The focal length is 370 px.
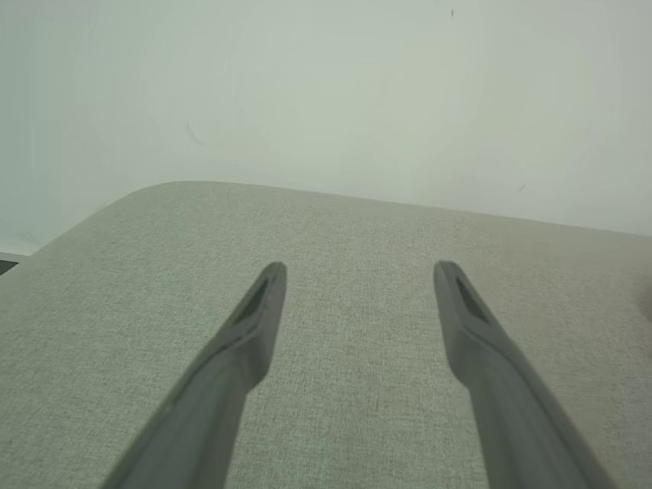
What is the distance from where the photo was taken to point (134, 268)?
32.5 cm

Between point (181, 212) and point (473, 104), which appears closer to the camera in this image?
point (181, 212)

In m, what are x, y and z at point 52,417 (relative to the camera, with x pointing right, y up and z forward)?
(-0.152, -0.096, 0.206)

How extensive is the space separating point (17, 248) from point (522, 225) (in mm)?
966

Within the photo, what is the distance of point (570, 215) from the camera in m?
0.641

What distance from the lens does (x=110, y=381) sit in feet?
0.744

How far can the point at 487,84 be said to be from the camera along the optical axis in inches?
22.53

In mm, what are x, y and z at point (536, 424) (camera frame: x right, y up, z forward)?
(36, -31, 59)

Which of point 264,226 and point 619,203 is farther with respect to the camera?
point 619,203

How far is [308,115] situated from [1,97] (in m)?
0.541

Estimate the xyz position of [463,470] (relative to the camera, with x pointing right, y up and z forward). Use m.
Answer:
(0.074, -0.122, 0.186)

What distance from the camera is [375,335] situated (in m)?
0.260

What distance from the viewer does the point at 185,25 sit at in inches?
23.31

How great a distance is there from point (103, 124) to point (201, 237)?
1.468ft

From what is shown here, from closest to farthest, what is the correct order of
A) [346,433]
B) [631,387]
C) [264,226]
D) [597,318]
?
[346,433] → [631,387] → [597,318] → [264,226]

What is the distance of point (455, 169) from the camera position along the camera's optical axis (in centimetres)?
63.3

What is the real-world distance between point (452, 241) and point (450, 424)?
0.222 meters

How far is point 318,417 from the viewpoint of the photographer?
0.689 ft

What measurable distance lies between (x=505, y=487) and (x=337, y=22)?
2.064ft

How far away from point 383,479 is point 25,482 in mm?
178

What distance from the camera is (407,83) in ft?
1.922

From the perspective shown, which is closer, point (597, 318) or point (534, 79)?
point (597, 318)

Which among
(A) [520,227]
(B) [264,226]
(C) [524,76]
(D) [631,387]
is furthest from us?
(C) [524,76]
